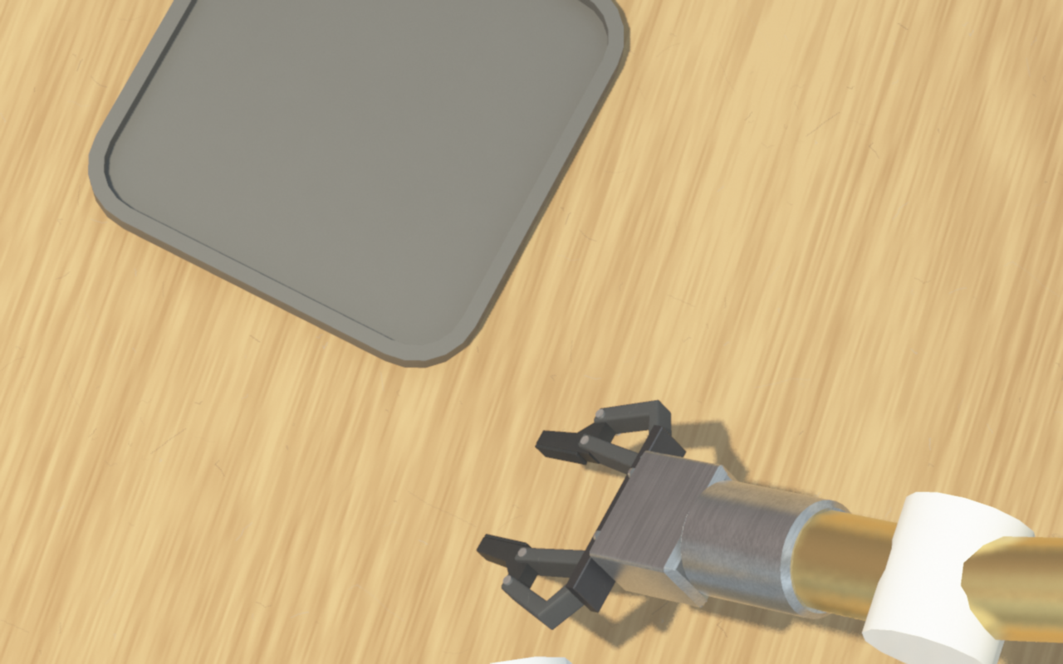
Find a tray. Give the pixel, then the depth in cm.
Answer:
(356, 152), 213.6 cm

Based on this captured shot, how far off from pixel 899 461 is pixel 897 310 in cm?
7.7

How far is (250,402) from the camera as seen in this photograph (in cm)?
210.3

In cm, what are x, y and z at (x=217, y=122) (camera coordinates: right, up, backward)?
(-15.6, 10.4, -213.8)

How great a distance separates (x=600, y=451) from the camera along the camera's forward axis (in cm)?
198.1

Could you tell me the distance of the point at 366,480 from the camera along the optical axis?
2093 millimetres

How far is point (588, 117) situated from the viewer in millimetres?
2132

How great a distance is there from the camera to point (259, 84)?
2.144m

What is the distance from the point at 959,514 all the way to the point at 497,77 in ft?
1.470

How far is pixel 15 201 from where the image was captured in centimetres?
212.8

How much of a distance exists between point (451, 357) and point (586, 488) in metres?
0.093

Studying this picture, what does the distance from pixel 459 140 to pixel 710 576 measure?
341 millimetres

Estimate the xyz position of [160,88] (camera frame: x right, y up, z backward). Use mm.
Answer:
(-185, 122, -2143)

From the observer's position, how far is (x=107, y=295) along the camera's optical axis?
83.30 inches

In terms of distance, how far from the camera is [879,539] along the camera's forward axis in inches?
72.02

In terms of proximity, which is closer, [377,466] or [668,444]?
[668,444]

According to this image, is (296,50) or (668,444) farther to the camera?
(296,50)
